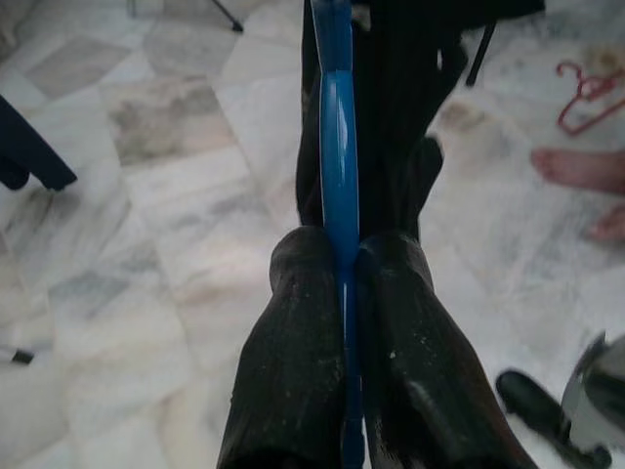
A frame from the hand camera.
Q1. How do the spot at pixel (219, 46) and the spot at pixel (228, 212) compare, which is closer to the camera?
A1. the spot at pixel (228, 212)

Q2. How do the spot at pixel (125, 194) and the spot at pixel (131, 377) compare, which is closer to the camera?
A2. the spot at pixel (131, 377)

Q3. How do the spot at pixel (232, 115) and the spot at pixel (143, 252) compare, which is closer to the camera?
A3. the spot at pixel (143, 252)

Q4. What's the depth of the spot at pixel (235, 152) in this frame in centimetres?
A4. about 98.3 centimetres

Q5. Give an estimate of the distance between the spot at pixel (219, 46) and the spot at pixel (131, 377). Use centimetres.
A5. about 93.5 centimetres

